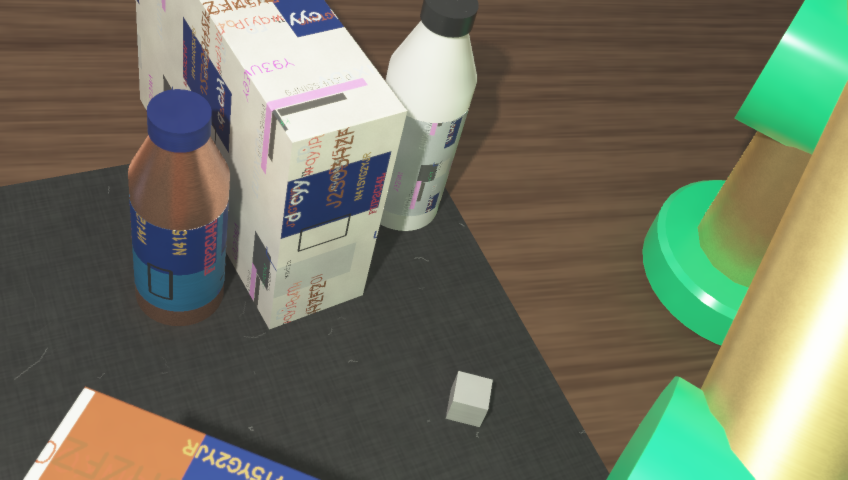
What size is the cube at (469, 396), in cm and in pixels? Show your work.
True span ≈ 2.7 cm
Opposite edges: (463, 422), (475, 375)
Span in pixels = sqrt((475 - 463)^2 + (422 - 375)^2) = 49 px
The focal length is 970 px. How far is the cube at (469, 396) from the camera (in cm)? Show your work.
Distance = focal length * true span / span in pixels = 970 * 2.7 / 49 = 53.4 cm
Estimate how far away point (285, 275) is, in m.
0.534
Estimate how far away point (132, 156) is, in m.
0.634
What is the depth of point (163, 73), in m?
0.598
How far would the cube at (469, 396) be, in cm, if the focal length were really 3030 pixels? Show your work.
Distance = focal length * true span / span in pixels = 3030 * 2.7 / 49 = 167.0 cm
